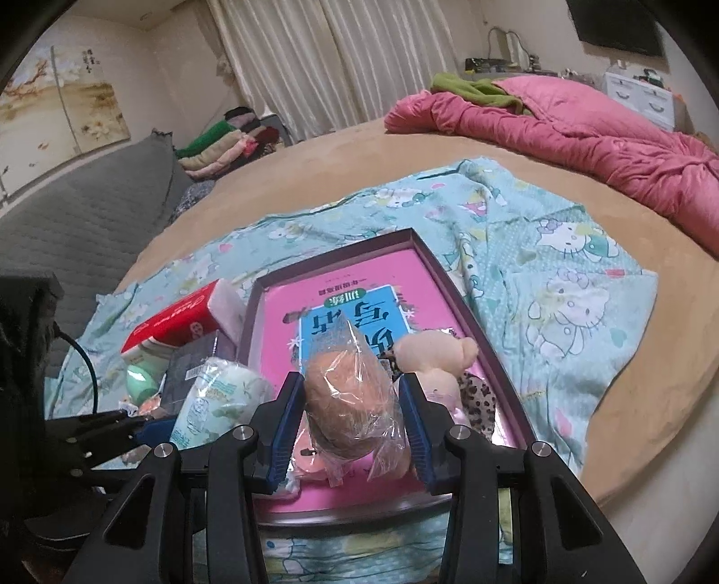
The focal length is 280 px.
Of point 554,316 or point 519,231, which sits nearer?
point 554,316

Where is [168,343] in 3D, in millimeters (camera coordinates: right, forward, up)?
(-215, 268, -42)

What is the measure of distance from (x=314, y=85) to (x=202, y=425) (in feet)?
9.564

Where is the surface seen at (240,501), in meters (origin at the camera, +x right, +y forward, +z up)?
(-0.027, 0.050, -0.046)

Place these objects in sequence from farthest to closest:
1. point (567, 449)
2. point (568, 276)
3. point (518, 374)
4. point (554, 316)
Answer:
point (568, 276) → point (554, 316) → point (518, 374) → point (567, 449)

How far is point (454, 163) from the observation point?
1.806 ft

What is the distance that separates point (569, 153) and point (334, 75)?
256.4cm

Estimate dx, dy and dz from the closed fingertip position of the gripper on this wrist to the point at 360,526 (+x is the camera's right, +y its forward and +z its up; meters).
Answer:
(0.003, 0.015, -0.110)

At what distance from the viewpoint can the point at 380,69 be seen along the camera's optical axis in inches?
78.77

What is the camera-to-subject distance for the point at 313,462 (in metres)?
0.172

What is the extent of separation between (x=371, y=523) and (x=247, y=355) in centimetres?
21.1

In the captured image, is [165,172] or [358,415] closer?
[358,415]

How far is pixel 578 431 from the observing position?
142 millimetres

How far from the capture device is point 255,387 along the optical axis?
15.0 cm

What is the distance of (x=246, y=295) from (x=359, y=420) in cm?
36.4

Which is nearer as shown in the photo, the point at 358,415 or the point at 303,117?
the point at 358,415

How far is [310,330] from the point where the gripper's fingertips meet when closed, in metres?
0.183

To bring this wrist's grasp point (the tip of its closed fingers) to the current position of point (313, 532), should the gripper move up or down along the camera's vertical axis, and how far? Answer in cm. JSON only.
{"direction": "down", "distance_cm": 12.3}

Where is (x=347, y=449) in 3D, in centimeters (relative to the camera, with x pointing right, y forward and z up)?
(-0.3, 10.2, -5.7)

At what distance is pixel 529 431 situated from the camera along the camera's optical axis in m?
0.142

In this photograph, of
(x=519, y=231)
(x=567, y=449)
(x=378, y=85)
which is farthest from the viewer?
(x=378, y=85)

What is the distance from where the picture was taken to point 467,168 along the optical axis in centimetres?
49.4

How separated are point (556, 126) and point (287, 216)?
718 mm

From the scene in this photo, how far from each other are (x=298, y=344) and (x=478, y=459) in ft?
0.824

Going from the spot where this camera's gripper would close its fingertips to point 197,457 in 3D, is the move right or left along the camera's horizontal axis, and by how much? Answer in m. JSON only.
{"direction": "left", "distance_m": 0.050}

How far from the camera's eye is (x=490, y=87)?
696 mm

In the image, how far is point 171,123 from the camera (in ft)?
5.748
